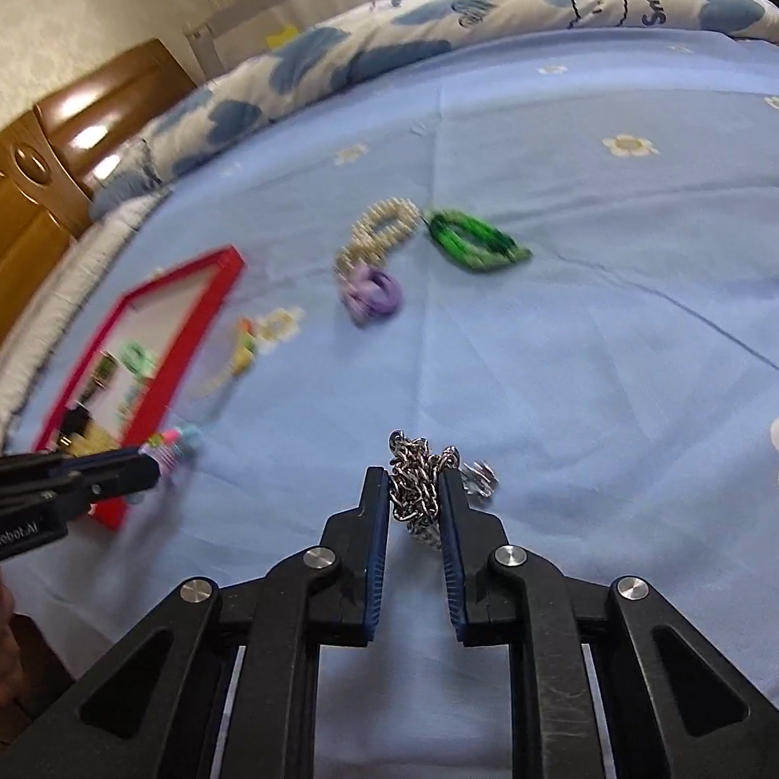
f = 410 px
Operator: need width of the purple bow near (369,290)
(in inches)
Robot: Around 1.4 inches
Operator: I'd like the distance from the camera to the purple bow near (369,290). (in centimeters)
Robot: Around 24.7 centimeters
